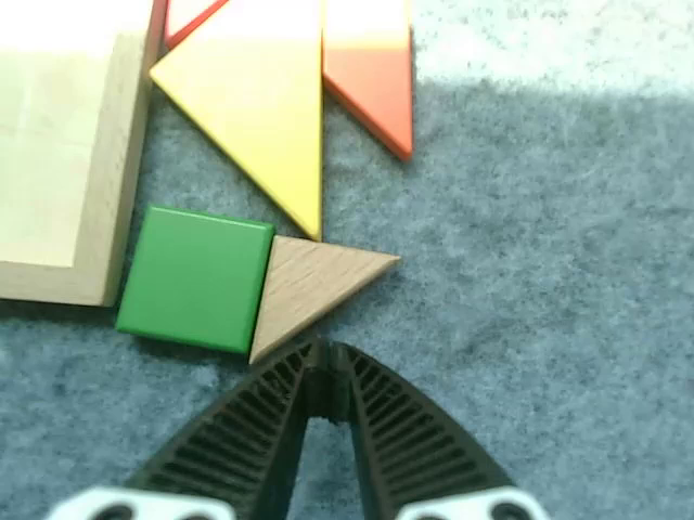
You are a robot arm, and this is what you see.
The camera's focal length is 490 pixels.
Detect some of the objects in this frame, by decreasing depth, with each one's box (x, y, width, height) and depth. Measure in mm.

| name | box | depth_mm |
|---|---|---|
| wooden tray | [0, 0, 166, 306] | 143 |
| wooden triangle block | [323, 0, 90, 160] | 140 |
| yellow triangle block | [151, 0, 171, 240] | 138 |
| wooden triangle block | [249, 235, 150, 128] | 129 |
| green square block | [116, 206, 158, 147] | 128 |

